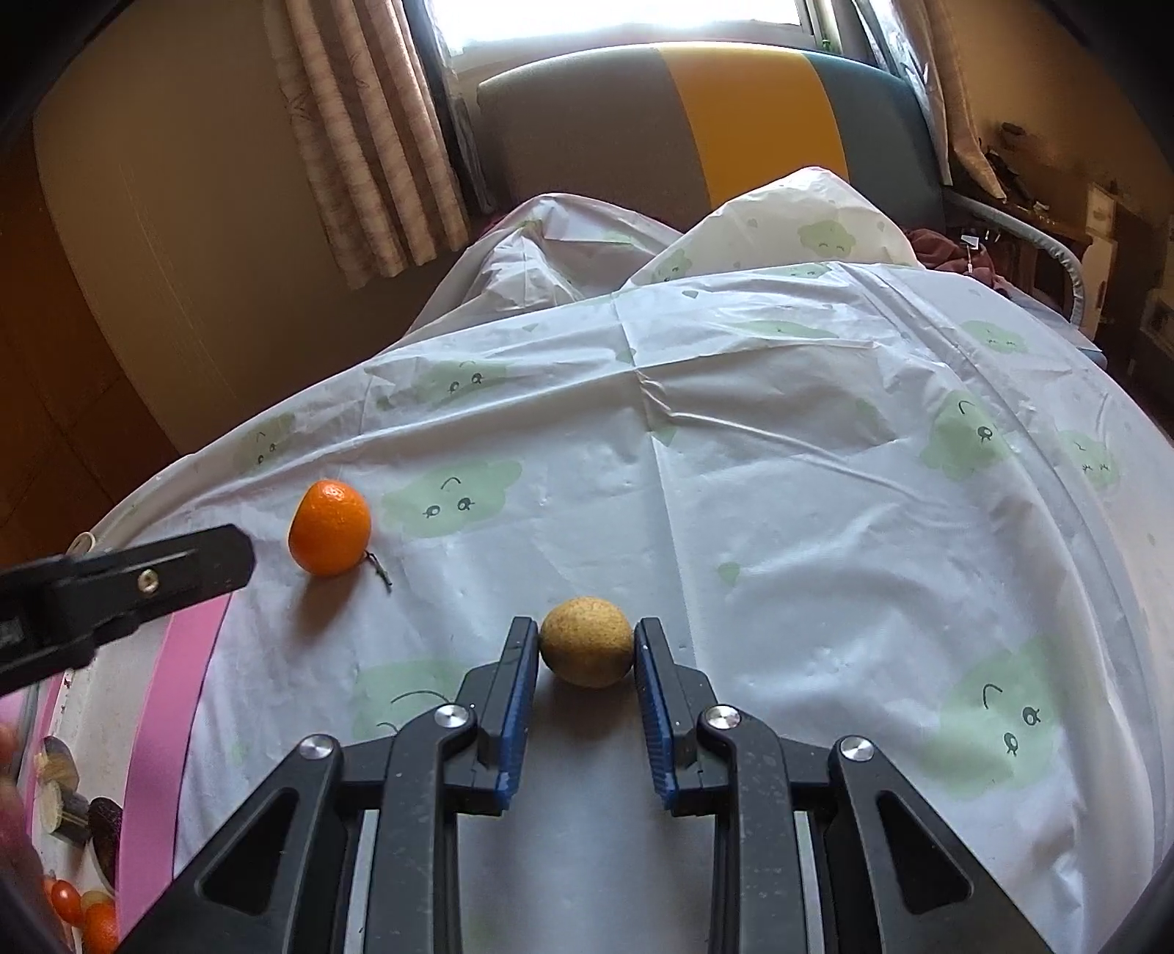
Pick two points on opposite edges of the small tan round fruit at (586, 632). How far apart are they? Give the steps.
True span ~ 2.5 cm
Edges: (586, 596), (586, 688)
Span in pixels = 688 - 596 = 92 px
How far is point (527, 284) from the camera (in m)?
0.43
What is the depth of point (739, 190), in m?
0.71
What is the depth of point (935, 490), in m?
0.13
